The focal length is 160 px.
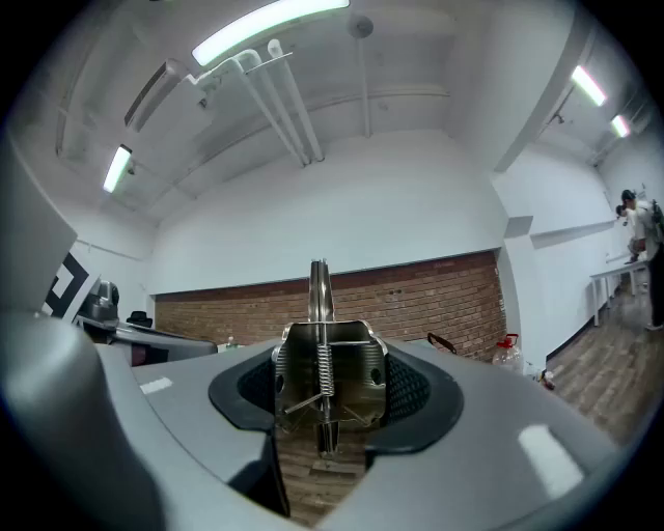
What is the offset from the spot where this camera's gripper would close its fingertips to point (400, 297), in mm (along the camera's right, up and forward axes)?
(593, -247, 1171)

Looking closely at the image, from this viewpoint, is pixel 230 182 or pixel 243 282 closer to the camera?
pixel 243 282

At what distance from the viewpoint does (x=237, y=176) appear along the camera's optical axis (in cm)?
198.2

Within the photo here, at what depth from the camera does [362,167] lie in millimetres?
1500

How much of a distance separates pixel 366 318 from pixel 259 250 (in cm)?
125.5

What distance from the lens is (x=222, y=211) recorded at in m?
1.871

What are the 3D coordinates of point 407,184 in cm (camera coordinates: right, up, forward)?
(71.8, 76.5, 134.6)

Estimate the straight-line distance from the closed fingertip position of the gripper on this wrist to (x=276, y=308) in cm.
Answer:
157.6

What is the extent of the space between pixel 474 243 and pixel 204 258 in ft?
9.958

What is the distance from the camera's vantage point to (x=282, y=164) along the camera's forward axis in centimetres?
179.1

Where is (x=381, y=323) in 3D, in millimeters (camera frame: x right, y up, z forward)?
(412, -522, 1266)

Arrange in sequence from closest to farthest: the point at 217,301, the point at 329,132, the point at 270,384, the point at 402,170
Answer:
the point at 270,384 → the point at 402,170 → the point at 329,132 → the point at 217,301

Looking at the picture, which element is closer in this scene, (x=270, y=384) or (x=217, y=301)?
(x=270, y=384)

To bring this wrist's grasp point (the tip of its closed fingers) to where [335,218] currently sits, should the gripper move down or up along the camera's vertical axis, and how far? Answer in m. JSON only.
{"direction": "up", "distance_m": 0.468}

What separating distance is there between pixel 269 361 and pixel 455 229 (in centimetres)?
158.7

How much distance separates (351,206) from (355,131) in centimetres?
111.3

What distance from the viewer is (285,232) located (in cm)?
152.2

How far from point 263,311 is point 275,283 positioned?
13.17 inches

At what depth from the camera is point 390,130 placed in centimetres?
154.9

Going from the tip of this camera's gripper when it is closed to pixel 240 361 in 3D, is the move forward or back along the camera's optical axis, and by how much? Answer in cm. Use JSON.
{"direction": "back", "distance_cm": 5.0}

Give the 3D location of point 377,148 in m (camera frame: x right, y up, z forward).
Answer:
(0.500, 1.305, 1.525)

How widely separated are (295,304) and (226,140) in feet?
7.300

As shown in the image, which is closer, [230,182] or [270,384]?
[270,384]

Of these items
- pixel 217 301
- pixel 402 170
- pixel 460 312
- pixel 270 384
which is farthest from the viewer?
pixel 217 301

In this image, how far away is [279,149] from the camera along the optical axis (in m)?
1.728

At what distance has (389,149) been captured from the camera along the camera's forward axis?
4.877 ft

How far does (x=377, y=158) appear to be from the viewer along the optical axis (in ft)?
4.896
